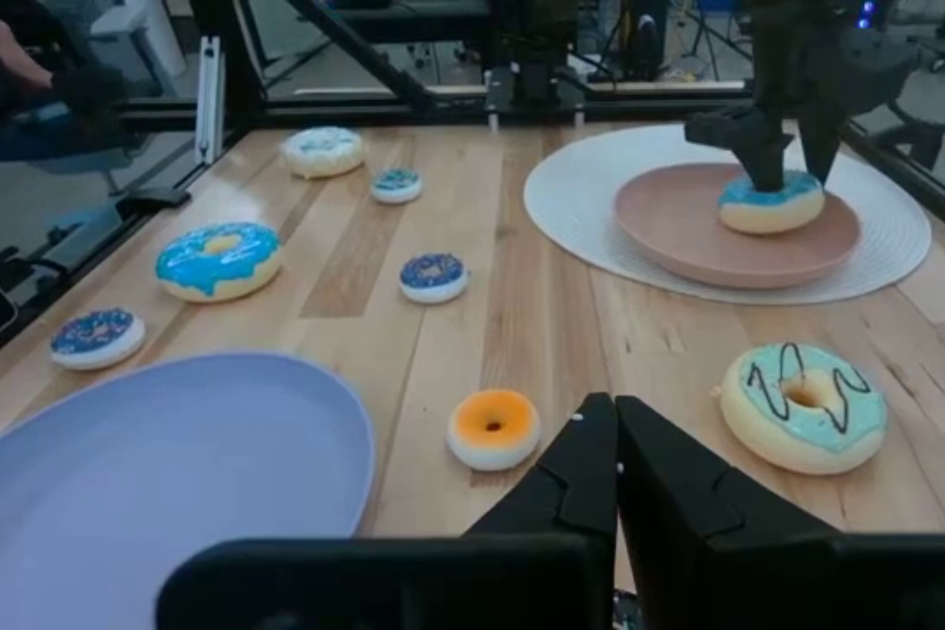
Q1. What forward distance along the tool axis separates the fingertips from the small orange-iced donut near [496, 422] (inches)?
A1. 6.6 inches.

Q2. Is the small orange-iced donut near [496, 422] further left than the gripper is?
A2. Yes.

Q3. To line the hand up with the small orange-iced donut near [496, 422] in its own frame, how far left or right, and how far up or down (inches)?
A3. 1.7 inches left / 4.0 inches down.

